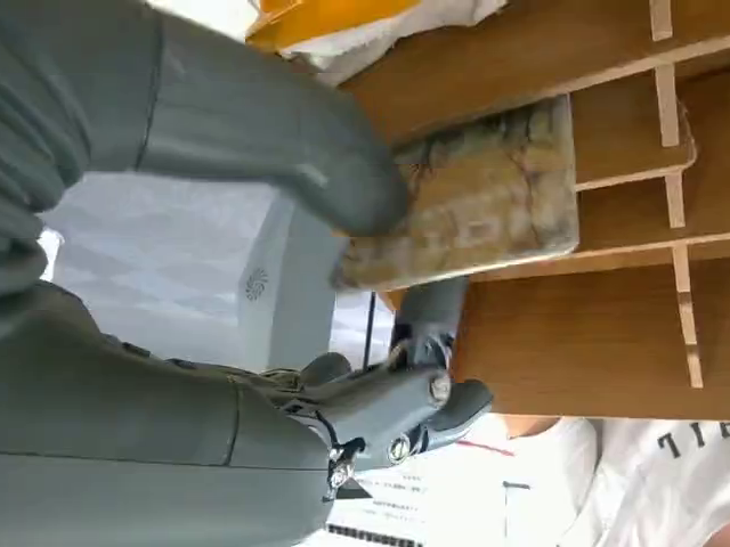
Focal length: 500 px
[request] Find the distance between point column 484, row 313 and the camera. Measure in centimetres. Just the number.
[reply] 22.7
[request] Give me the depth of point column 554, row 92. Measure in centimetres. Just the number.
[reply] 10.8
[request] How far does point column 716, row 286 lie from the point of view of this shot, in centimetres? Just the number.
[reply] 17.9
